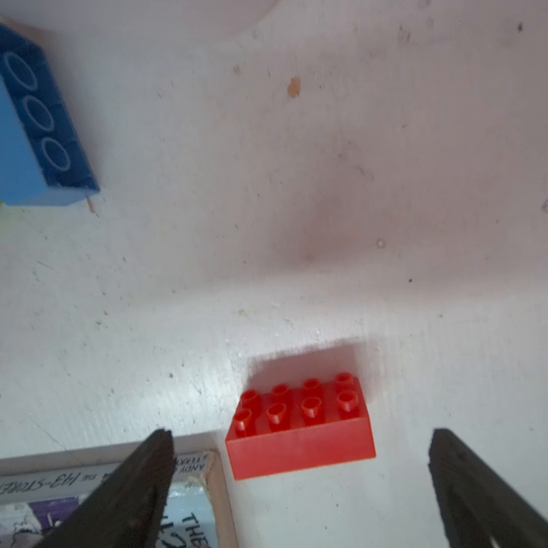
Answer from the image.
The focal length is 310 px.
Can you see if the hollow-side-up blue brick at <8, 101> is left of the fingertips? (Y/N)
Answer: Y
What is the fingertip distance to the studs-up red brick at <298, 429>, in cm? No need to be exact. Leave out the unit.
Answer: 5
Relative to the claw's center line in the wrist camera, how far up or down is the hollow-side-up blue brick at <8, 101>, in cm? No need to be exact. Leave out the unit. Positive means down.
Answer: -9
